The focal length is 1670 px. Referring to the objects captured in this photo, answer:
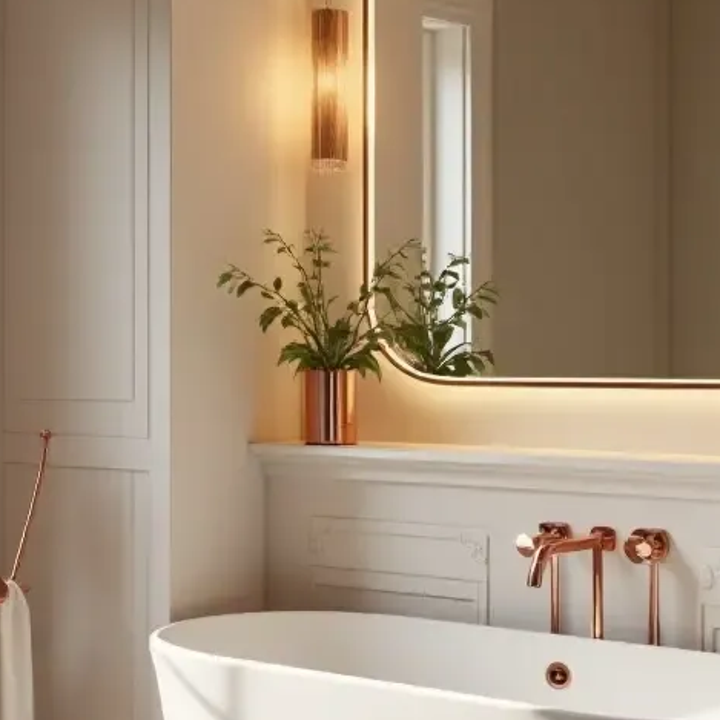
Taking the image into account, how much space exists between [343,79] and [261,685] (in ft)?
5.01

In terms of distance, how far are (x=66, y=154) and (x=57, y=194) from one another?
0.09m

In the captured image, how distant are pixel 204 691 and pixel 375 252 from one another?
1.25m

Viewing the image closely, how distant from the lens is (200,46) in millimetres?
3713

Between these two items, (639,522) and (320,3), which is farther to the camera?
(320,3)

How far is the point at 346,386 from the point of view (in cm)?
381

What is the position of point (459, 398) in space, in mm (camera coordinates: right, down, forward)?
(229, 89, 3862)

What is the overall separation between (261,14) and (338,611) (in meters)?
1.39

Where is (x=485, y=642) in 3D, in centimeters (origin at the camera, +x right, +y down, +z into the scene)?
(26, 58, 345)

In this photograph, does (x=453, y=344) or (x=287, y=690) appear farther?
(x=453, y=344)

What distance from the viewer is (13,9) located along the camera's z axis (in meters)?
3.95

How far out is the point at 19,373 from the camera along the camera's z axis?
393 centimetres

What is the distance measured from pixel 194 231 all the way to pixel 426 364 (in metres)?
0.63

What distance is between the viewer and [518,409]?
3776 millimetres

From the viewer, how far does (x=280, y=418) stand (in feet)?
13.0

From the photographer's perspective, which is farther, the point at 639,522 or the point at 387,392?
the point at 387,392

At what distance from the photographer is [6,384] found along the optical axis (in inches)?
156

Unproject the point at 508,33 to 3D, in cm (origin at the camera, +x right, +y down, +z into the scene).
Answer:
(33, -74, 380)

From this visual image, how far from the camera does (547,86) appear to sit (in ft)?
12.3

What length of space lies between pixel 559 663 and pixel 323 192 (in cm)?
132

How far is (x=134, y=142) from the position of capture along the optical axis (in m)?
3.70
